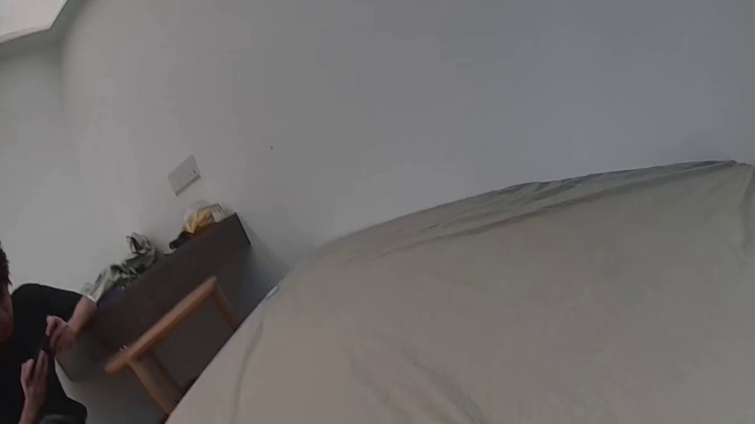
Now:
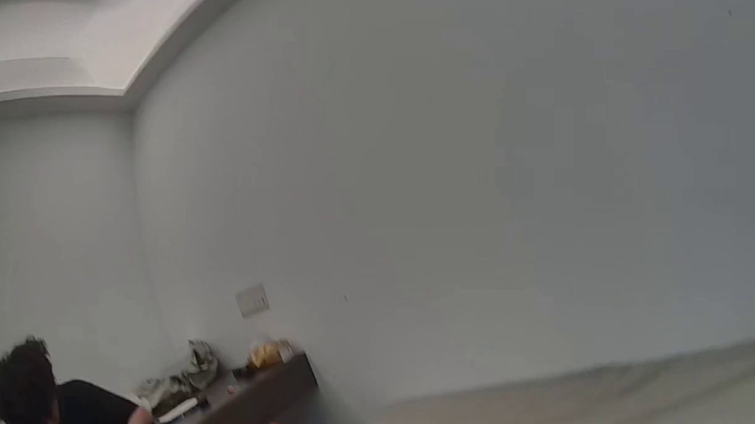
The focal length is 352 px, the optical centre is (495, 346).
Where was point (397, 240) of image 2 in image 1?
[319, 85]
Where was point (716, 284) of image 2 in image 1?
[628, 108]
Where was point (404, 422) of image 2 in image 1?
[330, 252]
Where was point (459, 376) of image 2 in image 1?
[383, 206]
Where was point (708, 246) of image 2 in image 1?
[619, 74]
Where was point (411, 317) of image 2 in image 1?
[334, 155]
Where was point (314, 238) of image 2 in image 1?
[241, 100]
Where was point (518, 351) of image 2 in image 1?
[436, 174]
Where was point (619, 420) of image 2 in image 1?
[530, 213]
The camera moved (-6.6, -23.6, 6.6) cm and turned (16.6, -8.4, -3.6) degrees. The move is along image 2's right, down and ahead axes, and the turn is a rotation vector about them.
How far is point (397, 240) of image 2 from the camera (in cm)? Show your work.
Match in image 1: (319, 85)
Lens distortion: too large to triangulate
Depth ~ 97.2 cm
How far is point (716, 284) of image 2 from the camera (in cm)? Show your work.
Match in image 1: (628, 108)
Lens distortion: too large to triangulate
Depth ~ 85.9 cm
